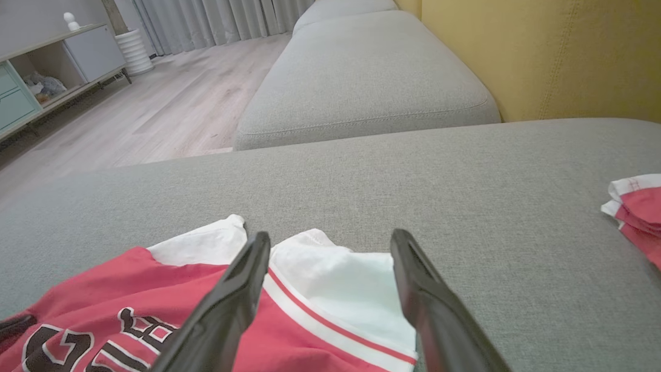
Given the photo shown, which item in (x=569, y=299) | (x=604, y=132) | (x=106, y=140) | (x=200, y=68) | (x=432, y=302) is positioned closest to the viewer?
(x=432, y=302)

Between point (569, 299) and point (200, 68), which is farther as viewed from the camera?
point (200, 68)

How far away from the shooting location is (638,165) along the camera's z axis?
12.26 inches

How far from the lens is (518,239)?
0.248 meters

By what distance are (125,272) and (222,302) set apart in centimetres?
22.7

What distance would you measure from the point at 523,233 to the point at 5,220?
0.707 m

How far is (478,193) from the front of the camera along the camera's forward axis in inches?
11.82

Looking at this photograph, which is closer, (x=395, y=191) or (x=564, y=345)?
(x=564, y=345)

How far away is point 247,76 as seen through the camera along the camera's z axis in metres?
2.291

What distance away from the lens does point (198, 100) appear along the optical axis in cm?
201.3

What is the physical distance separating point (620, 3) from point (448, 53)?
0.413 metres

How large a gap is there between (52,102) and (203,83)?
3.347 feet

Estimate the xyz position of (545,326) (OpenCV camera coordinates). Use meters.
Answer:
(0.144, 0.094, 0.190)

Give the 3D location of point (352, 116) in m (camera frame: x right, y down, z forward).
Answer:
(0.042, -0.135, 0.602)

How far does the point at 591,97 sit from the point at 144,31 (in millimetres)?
4292

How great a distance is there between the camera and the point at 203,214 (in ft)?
1.103

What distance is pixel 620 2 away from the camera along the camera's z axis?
1.347 ft

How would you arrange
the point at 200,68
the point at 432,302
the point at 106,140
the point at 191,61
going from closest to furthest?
the point at 432,302 → the point at 106,140 → the point at 200,68 → the point at 191,61

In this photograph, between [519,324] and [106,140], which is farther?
[106,140]

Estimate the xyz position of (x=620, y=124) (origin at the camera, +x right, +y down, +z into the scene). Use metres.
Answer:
(0.390, -0.083, 0.402)

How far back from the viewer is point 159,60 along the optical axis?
3.460 metres

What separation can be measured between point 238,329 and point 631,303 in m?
0.265

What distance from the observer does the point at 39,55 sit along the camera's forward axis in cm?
216.0
